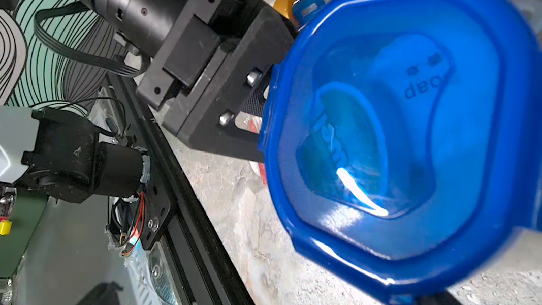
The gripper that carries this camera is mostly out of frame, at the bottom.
[INFO] the lid at pixel x=420, y=142 camera distance: 3.6 in
[INFO] the lid at pixel x=420, y=142 sideways correction: 1.7 in right
